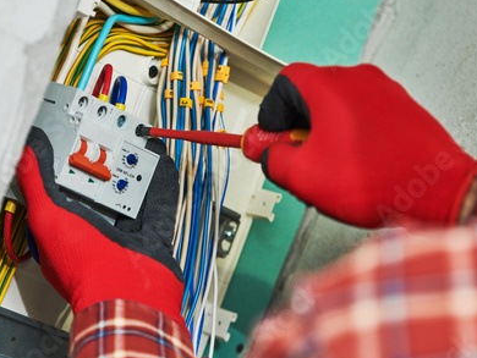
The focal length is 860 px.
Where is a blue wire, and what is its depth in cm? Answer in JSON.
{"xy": [103, 40], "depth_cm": 80.4}
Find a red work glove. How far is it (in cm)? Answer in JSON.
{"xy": [363, 147], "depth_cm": 58.7}
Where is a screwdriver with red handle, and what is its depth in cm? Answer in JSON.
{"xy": [231, 139], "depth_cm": 68.6}
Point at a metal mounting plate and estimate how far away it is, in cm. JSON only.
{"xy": [11, 340], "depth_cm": 79.2}
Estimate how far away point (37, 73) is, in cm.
61.7
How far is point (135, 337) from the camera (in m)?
0.632
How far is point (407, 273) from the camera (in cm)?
42.4
